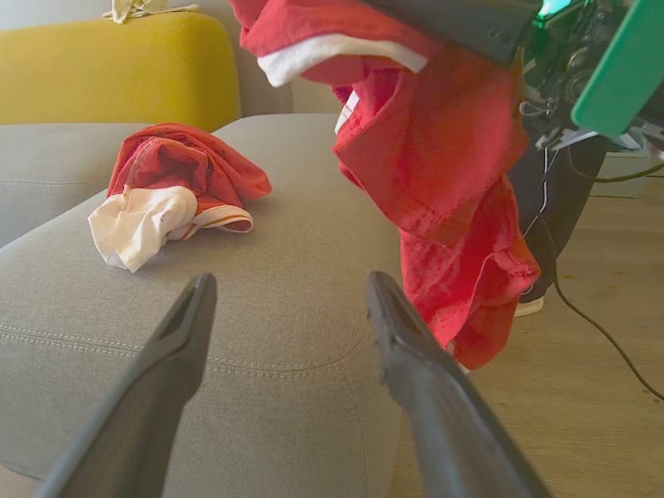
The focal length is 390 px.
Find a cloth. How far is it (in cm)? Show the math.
Pixel: (183, 187)
Opposite edges: (88, 218), (249, 161)
Apparent size = √((249 − 88)² + (218 − 161)²) = 171 px
True size ≈ 20.6 cm
Distance from the camera = focal length × true size / apparent size = 390 × 20.6 / 171 = 47.0 cm
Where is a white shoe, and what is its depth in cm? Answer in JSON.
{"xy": [529, 310], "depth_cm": 88.8}
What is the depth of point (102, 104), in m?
1.229
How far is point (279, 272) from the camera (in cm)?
41.4
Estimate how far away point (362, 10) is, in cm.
16.8
